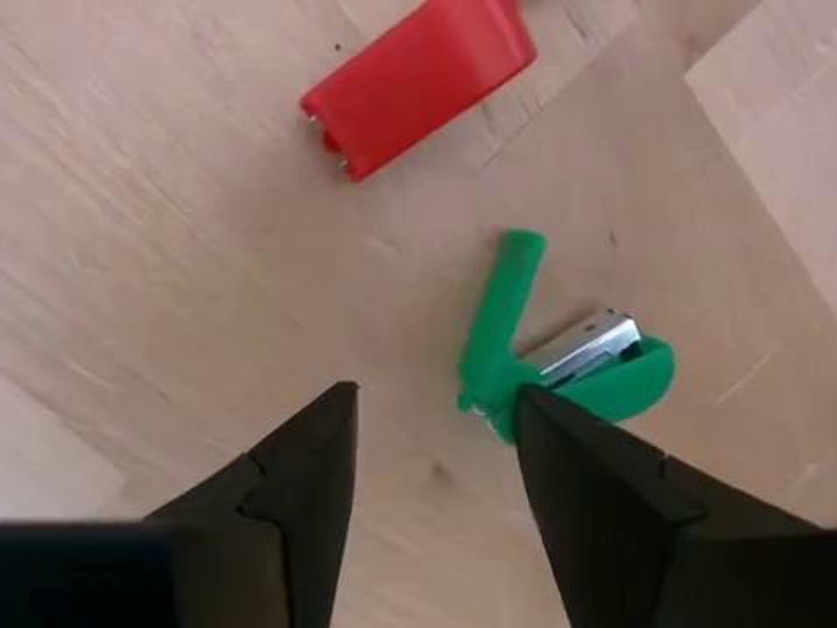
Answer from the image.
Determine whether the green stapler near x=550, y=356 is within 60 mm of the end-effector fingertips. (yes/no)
Yes

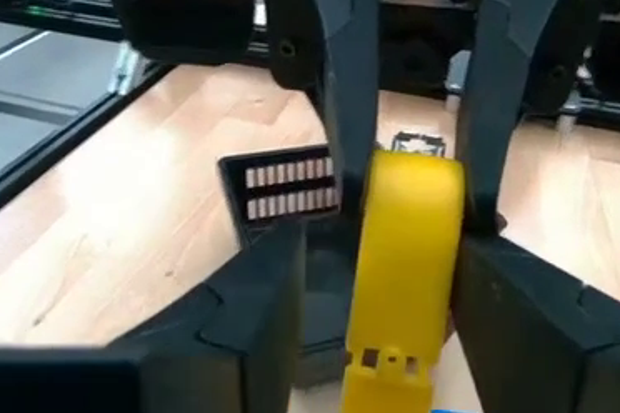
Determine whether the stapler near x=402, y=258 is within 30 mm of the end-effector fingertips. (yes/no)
Yes

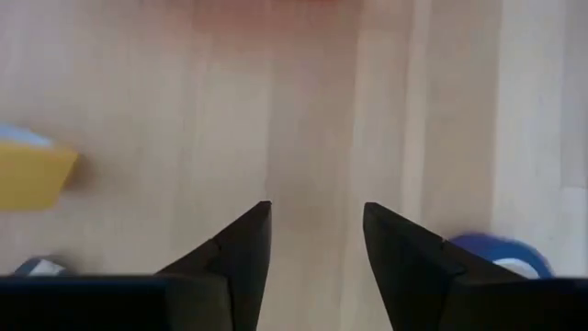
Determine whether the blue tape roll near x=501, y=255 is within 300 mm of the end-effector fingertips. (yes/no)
Yes

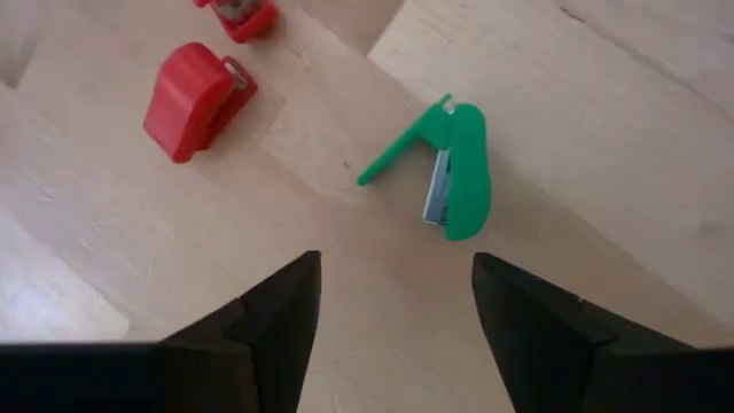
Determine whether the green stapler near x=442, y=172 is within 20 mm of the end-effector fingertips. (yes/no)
No

